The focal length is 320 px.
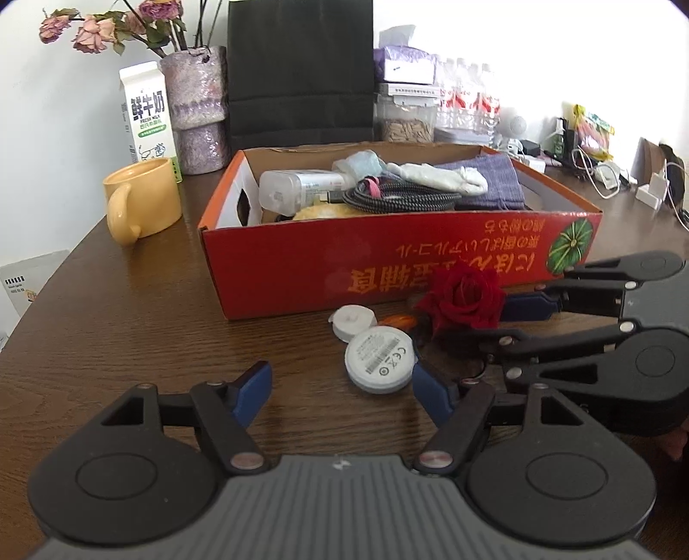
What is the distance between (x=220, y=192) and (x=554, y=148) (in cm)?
85.1

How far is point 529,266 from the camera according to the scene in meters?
0.232

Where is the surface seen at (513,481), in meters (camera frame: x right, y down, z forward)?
(0.033, 0.037, 0.047)

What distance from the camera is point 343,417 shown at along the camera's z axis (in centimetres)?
15.7

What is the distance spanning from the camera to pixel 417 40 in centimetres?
51.8

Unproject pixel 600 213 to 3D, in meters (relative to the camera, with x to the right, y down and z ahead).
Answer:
(0.235, -0.068, 0.218)

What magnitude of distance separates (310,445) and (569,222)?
24.9 cm

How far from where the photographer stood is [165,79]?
40.5 centimetres

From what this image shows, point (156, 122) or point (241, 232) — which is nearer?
point (241, 232)

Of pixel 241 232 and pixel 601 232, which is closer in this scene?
pixel 241 232

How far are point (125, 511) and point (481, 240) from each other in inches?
8.94

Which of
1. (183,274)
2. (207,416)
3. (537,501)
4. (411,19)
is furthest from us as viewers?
(411,19)

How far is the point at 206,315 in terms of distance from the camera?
0.726 ft

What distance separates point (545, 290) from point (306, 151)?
0.305m

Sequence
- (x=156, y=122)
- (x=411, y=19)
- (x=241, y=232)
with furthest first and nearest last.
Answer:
(x=411, y=19) > (x=156, y=122) > (x=241, y=232)

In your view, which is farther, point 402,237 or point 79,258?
point 79,258

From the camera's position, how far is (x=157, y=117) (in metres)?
0.412

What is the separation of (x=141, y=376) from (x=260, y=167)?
11.01 inches

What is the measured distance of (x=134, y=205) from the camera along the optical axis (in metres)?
0.298

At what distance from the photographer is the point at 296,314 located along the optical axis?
0.724 ft

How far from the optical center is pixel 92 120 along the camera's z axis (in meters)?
0.486

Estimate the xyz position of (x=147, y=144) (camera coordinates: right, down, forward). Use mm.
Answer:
(-321, -236, 421)

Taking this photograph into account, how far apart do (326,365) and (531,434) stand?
137 millimetres
